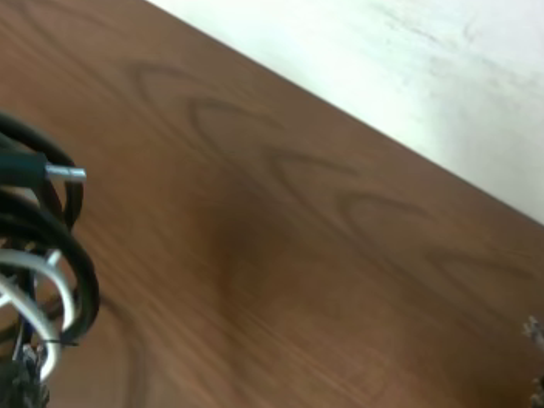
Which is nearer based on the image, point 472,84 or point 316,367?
point 316,367

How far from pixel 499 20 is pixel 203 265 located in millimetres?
331

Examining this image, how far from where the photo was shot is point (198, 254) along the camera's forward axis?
1.584 ft

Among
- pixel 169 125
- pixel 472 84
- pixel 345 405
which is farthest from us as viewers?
pixel 169 125

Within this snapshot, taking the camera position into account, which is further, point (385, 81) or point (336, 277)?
point (385, 81)

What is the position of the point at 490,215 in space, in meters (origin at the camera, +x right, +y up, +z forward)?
(0.233, -0.013, 0.528)

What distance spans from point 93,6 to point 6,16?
0.340ft

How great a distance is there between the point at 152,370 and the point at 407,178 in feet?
1.069

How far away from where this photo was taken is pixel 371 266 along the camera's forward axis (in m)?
0.489

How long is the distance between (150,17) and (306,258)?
379mm

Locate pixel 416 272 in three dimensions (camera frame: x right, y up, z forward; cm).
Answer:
(14.2, -6.8, 48.8)

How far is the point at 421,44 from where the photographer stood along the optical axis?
46.6cm

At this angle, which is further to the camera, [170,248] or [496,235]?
[496,235]

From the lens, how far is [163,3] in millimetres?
648

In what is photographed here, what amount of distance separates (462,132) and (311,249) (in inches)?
7.65

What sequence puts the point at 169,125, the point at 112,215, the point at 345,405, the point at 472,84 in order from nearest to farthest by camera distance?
the point at 345,405
the point at 472,84
the point at 112,215
the point at 169,125

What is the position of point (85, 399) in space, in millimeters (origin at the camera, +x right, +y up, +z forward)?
(-153, -161, 407)

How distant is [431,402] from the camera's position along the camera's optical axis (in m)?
0.425

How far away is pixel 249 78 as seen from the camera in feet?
1.985

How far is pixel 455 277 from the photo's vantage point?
0.489 meters

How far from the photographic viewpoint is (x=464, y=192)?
0.541m

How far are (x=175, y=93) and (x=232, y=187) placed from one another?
0.470 ft

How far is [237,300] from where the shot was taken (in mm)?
461
